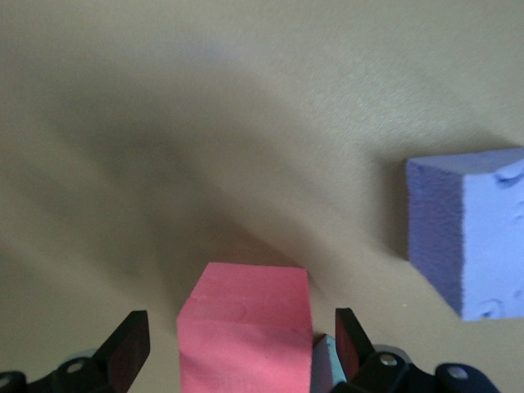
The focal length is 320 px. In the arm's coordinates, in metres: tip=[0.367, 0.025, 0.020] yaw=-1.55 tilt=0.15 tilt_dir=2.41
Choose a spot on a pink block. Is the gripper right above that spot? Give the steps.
Pink block: pixel (244, 318)
Spot straight below the gripper: (243, 313)
Gap right in the image ~ 0.005 m
Gap up in the image ~ 0.014 m
Image right, in the arm's axes = (cos(yaw), sin(yaw)) = (cos(-1.55), sin(-1.55)) = (0.021, -1.000)
Image up, in the arm's axes = (-sin(yaw), cos(yaw)) = (1.000, 0.021)
Move = gap right * image right + gap up * image up = 0.005 * (0.021, -1.000) + 0.014 * (1.000, 0.021) = (0.014, -0.005) m
Goal = tip + move = (0.367, 0.025) + (0.014, -0.005) = (0.381, 0.020) m
Distance to move = sqrt(0.014**2 + (-0.005)**2) = 0.015 m
Lined up (within 0.02 m)? 0.015 < 0.02, so yes
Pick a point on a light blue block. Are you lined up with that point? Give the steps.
Light blue block: pixel (326, 368)
Spot straight below the gripper: (243, 313)
Gap right in the image ~ 0.044 m
Gap up in the image ~ -0.035 m
Image right, in the arm's axes = (cos(yaw), sin(yaw)) = (cos(-1.55), sin(-1.55)) = (0.021, -1.000)
Image up, in the arm's axes = (-sin(yaw), cos(yaw)) = (1.000, 0.021)
Move = gap right * image right + gap up * image up = 0.044 * (0.021, -1.000) + (-0.035) * (1.000, 0.021) = (-0.034, -0.045) m
Goal = tip + move = (0.367, 0.025) + (-0.034, -0.045) = (0.333, -0.020) m
Distance to move = sqrt((-0.034)**2 + (-0.045)**2) = 0.056 m
Lined up (within 0.02 m)? 0.056 >= 0.02, so no
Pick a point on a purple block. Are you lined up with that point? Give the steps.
Purple block: pixel (467, 196)
Spot straight below the gripper: (243, 313)
Gap right in the image ~ 0.088 m
Gap up in the image ~ 0.068 m
Image right, in the arm's axes = (cos(yaw), sin(yaw)) = (cos(-1.55), sin(-1.55)) = (0.021, -1.000)
Image up, in the arm's axes = (-sin(yaw), cos(yaw)) = (1.000, 0.021)
Move = gap right * image right + gap up * image up = 0.088 * (0.021, -1.000) + 0.068 * (1.000, 0.021) = (0.070, -0.087) m
Goal = tip + move = (0.367, 0.025) + (0.070, -0.087) = (0.437, -0.062) m
Distance to move = sqrt(0.070**2 + (-0.087)**2) = 0.112 m
Lined up (within 0.02 m)? 0.112 >= 0.02, so no
